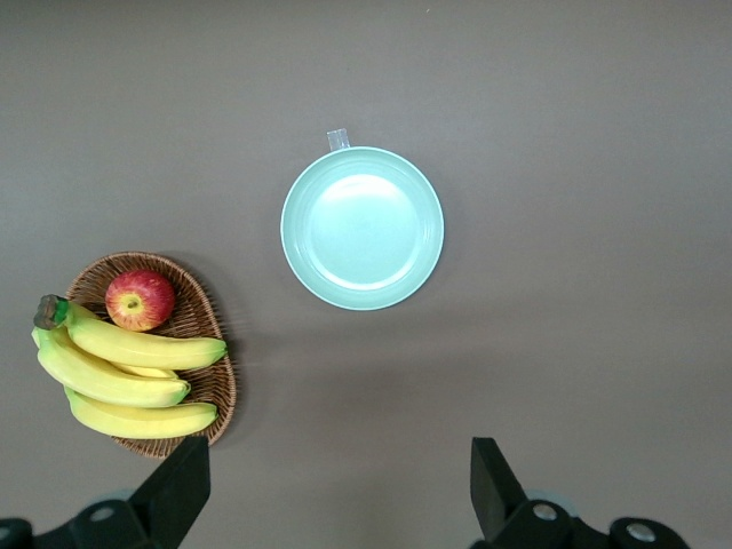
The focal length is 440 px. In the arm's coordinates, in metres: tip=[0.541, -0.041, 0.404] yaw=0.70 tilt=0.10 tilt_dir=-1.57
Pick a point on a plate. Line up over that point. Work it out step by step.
Plate: at (361, 228)
Spot straight below the gripper: (381, 277)
Gap right in the image ≈ -0.024 m
Gap up in the image ≈ 0.062 m
Image right, in the arm's axes = (cos(yaw), sin(yaw)) = (cos(0.70), sin(0.70)) = (0.765, 0.644)
Image up, in the arm's axes = (-sin(yaw), cos(yaw)) = (-0.644, 0.765)
Move = gap right × image right + gap up × image up = -0.024 × (0.765, 0.644) + 0.062 × (-0.644, 0.765) = (-0.058, 0.032) m
Target = tip + move = (0.541, -0.041) + (-0.058, 0.032) = (0.483, -0.009) m
Length of the move = √((-0.058)² + 0.032²) = 0.066 m
Lined up already (within 0.02 m)? 0.066 ≥ 0.02, so no
